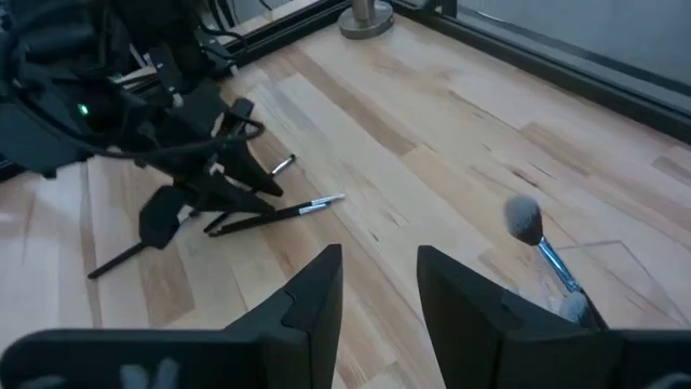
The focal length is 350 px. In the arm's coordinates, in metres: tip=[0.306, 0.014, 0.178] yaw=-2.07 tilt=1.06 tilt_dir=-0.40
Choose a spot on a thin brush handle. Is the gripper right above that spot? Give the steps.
Thin brush handle: at (545, 249)
Going straight down, the gripper lands at: (407, 386)
Offset right in the image ≈ 0.090 m
Offset up in the image ≈ 0.052 m
Image right, in the arm's axes = (cos(yaw), sin(yaw)) = (cos(-2.07), sin(-2.07)) = (-0.479, -0.878)
Image up, in the arm's axes = (-sin(yaw), cos(yaw)) = (0.878, -0.479)
Move = offset right × image right + offset up × image up = 0.090 × (-0.479, -0.878) + 0.052 × (0.878, -0.479) = (0.003, -0.104) m
Goal = tip + move = (0.306, 0.014) + (0.003, -0.104) = (0.309, -0.090) m
Length of the move = √(0.003² + (-0.104)²) = 0.104 m
Lined up (within 0.02 m)? 0.104 ≥ 0.02, so no
